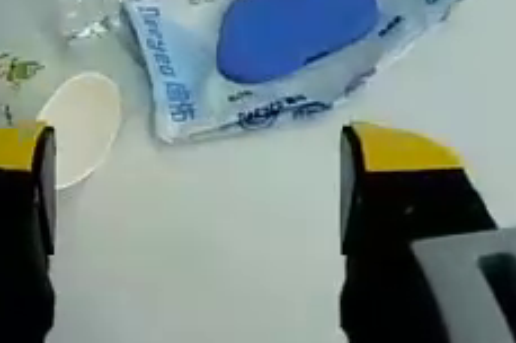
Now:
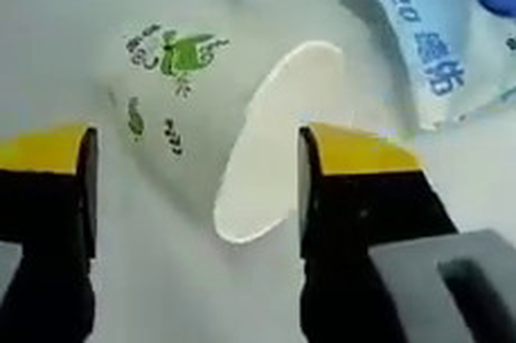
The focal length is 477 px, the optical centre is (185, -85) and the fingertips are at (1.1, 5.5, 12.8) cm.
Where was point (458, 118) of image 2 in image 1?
[186, 137]
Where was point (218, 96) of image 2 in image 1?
[33, 97]
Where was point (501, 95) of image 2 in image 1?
[217, 128]
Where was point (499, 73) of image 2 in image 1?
[218, 114]
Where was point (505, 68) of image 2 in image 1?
[223, 112]
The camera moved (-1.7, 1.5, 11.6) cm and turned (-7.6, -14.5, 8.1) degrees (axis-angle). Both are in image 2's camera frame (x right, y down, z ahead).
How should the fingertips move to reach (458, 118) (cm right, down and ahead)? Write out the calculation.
Match in image 1: (186, 137)
Lens distortion: too large to triangulate
Depth ≈ 13.9 cm
Right of the camera ≈ 9.8 cm
Down from the camera ≈ 7.3 cm
From the fingertips = (right, down, depth) - fingertips = (9.8, 7.3, 13.9) - (1.1, 5.5, 12.8) = (8.7, 1.8, 1.1) cm
Between the fingers? no
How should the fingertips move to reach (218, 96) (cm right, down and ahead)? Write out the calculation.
Match in image 1: (33, 97)
Lens distortion: too large to triangulate
Depth ≈ 13.4 cm
Right of the camera ≈ 1.0 cm
Down from the camera ≈ 5.4 cm
From the fingertips = (right, down, depth) - fingertips = (1.0, 5.4, 13.4) - (1.1, 5.5, 12.8) = (-0.1, -0.1, 0.6) cm
Between the fingers? maybe
